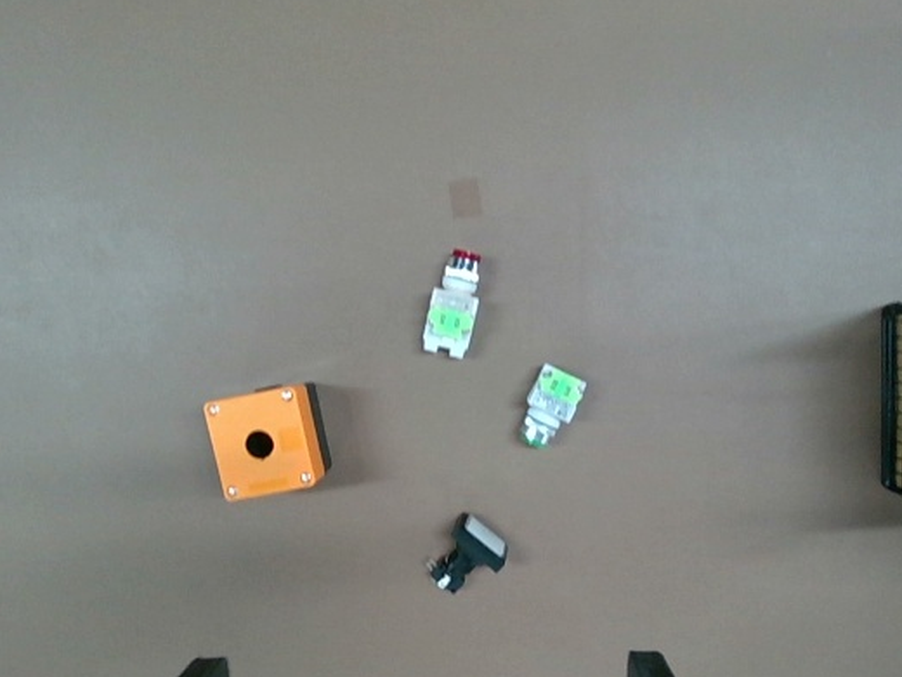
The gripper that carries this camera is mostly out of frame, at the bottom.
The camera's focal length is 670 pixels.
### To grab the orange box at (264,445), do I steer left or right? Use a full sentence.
To reach the orange box at (264,445), the hand has to go left.

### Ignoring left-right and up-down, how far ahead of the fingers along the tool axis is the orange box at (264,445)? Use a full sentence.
The axial distance from the jaws to the orange box at (264,445) is 0.356 meters.

